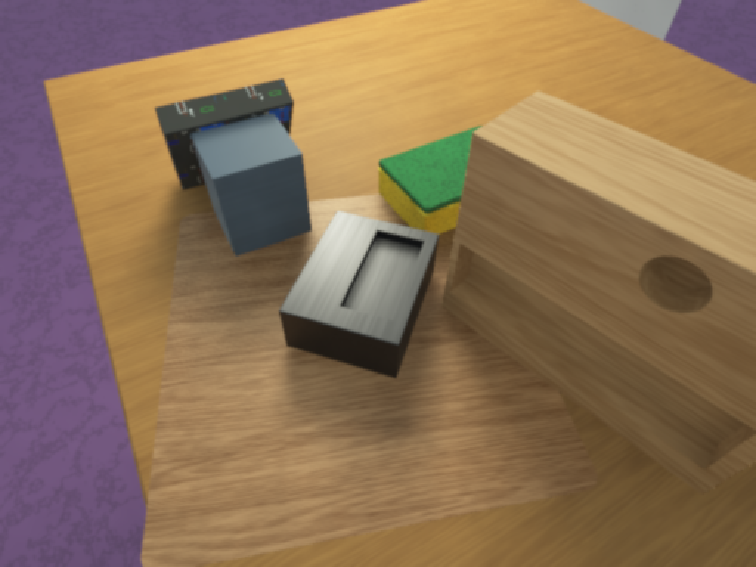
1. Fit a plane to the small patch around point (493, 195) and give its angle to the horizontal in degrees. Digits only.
90
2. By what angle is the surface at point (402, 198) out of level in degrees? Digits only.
89
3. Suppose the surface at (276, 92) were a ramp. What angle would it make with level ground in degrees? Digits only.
28
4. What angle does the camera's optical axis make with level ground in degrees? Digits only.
49
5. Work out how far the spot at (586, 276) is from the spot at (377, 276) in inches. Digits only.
5
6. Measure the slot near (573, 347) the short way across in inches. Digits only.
2
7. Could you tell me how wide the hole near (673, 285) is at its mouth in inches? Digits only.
1
